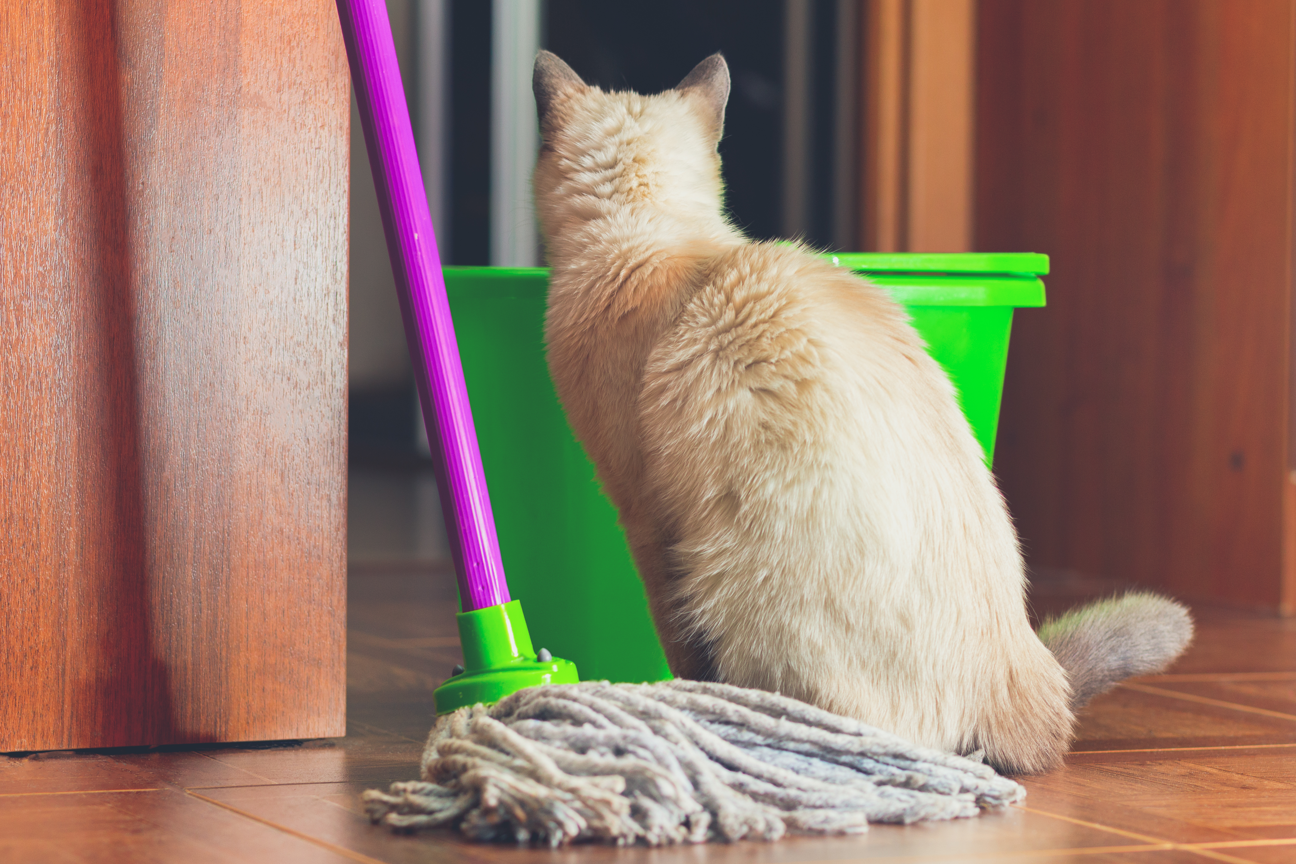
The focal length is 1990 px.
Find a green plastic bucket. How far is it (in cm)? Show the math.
Location: (564, 486)
Edges: (497, 512), (1046, 268)
Apparent size = √((1046 − 497)² + (512 − 268)²) = 601 px
Real size ≈ 37.9 cm
Depth = focal length × real size / apparent size = 1990 × 37.9 / 601 = 125.5 cm
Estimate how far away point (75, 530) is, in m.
1.13
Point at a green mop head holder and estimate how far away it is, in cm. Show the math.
Location: (498, 659)
Edges: (433, 693), (570, 661)
Apparent size = √((570 − 433)² + (693 − 661)²) = 141 px
Real size ≈ 7.4 cm
Depth = focal length × real size / apparent size = 1990 × 7.4 / 141 = 104.4 cm
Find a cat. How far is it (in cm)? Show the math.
Location: (793, 450)
Edges: (534, 72), (1042, 766)
Apparent size = √((1042 − 534)² + (766 − 72)²) = 860 px
Real size ≈ 45.8 cm
Depth = focal length × real size / apparent size = 1990 × 45.8 / 860 = 106.0 cm
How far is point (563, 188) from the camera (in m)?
1.19
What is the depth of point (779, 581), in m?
1.02
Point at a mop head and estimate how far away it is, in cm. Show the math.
Location: (674, 768)
Edges: (368, 794), (1021, 789)
Apparent size = √((1021 − 368)² + (794 − 789)²) = 653 px
Real size ≈ 31.3 cm
Depth = focal length × real size / apparent size = 1990 × 31.3 / 653 = 95.4 cm
